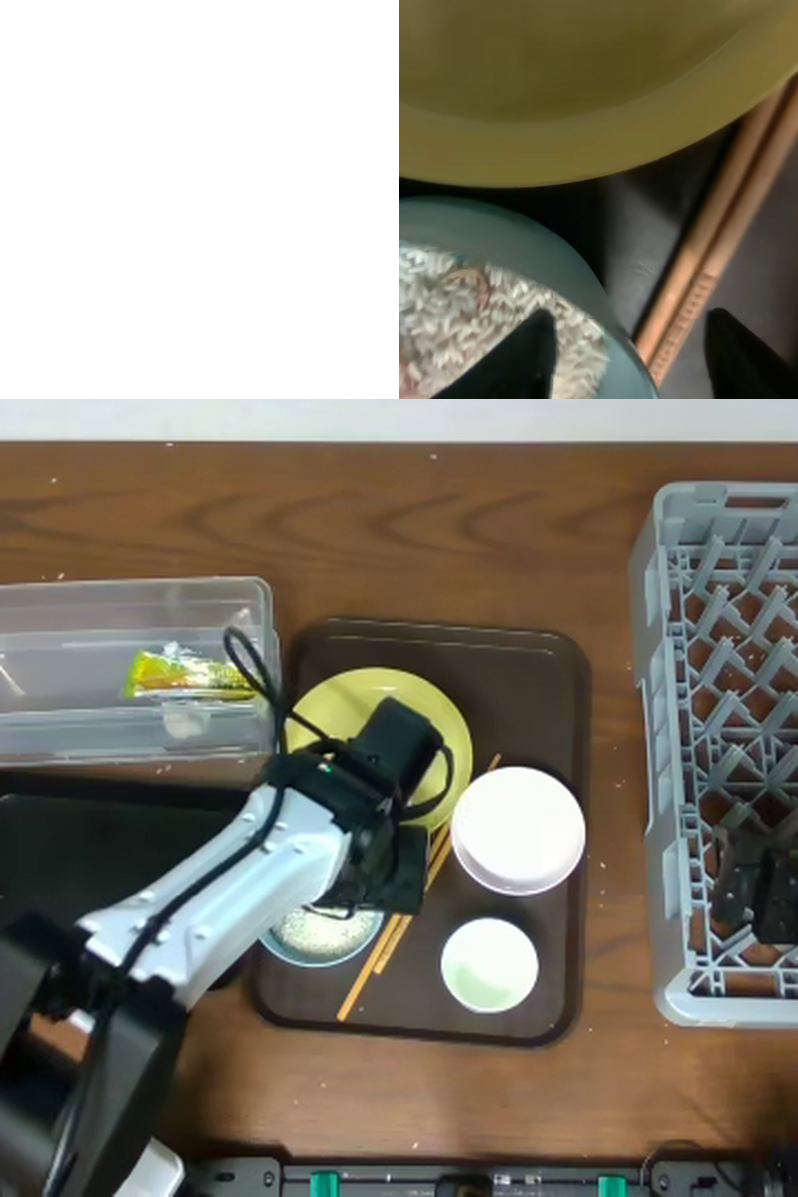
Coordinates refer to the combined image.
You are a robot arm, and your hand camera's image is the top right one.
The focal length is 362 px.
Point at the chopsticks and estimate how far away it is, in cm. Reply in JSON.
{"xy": [735, 211], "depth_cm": 11.3}
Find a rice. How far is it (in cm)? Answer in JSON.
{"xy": [402, 299], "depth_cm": 10.7}
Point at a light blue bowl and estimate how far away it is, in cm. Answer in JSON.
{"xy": [491, 222], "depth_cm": 9.1}
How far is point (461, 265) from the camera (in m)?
0.107
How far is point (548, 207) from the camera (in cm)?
10.9
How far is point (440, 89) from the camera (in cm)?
9.0
